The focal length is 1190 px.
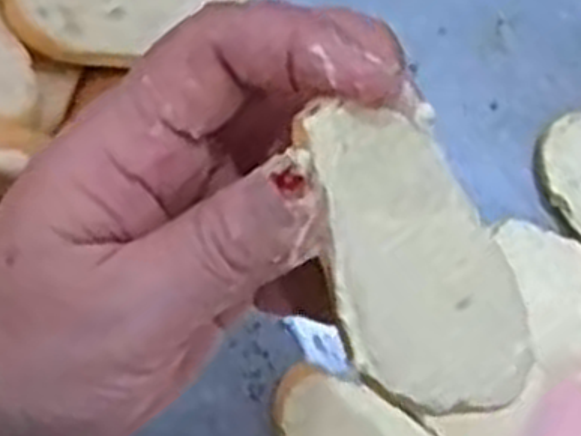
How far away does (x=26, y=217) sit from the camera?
250 millimetres

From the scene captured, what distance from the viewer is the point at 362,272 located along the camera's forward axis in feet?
0.842

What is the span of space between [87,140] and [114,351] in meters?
0.046

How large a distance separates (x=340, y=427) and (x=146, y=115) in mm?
183

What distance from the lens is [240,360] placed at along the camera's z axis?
0.424m

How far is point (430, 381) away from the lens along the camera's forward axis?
10.70 inches

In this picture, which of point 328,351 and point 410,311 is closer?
point 410,311

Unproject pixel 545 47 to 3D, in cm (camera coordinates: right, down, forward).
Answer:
(9.8, -6.5, 46.4)

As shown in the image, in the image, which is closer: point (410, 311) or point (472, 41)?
point (410, 311)

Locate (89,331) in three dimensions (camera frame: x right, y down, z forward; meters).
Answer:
(-0.042, 0.024, 0.245)

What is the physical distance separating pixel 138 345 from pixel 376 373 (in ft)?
0.173

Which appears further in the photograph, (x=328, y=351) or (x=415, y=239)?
(x=328, y=351)

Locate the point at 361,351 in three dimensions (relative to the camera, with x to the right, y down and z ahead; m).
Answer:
(0.015, 0.029, 0.256)

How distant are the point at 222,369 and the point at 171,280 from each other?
0.179 metres

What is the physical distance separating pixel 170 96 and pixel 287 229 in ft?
0.125

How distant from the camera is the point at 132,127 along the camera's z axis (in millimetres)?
254

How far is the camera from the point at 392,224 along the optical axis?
10.33 inches

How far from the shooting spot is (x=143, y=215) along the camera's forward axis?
26.0 cm

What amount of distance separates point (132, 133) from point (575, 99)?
248mm

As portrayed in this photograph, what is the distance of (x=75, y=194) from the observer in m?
0.251

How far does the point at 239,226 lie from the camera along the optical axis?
0.811 feet
